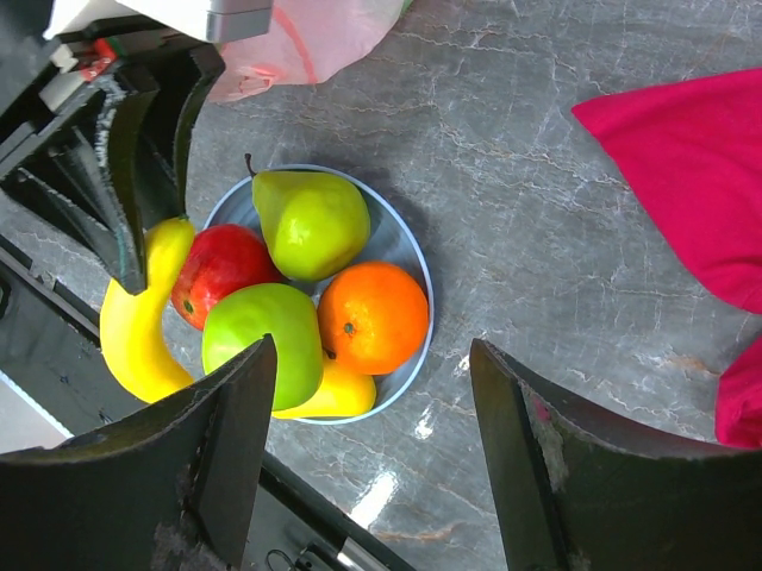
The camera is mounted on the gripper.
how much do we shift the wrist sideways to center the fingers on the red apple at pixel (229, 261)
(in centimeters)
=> Best guess: 9.8 centimeters to the left.
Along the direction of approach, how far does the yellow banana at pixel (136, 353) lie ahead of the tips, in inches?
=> 2.8 inches in the pointing direction.
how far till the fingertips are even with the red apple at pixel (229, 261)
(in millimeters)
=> It's 137 millimeters.
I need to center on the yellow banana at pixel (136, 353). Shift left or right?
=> It's left for the yellow banana at pixel (136, 353).
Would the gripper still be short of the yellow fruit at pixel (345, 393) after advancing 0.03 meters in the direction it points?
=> yes
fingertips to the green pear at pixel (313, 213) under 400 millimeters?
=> yes
